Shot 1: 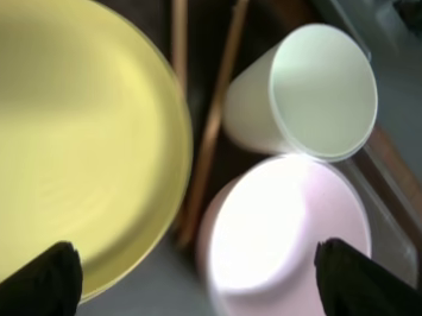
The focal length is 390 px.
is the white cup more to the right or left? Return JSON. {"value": "right"}
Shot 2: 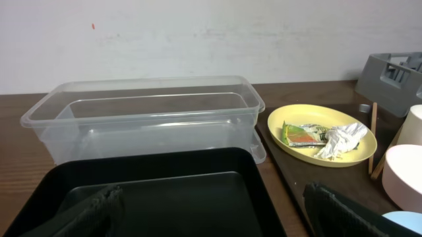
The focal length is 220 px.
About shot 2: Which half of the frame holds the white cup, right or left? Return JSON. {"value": "right"}
